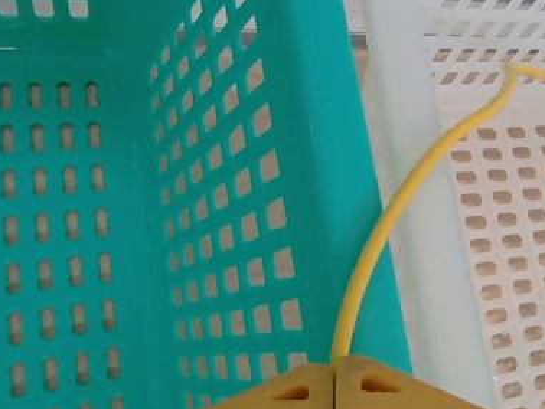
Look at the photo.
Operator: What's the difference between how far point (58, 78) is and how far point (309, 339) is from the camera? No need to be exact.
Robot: 4 inches
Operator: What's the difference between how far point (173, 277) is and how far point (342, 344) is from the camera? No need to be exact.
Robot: 3 inches
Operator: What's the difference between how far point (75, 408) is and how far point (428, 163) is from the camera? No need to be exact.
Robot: 3 inches
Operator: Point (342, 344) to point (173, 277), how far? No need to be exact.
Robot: 4 inches
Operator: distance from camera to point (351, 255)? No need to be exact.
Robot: 4 inches
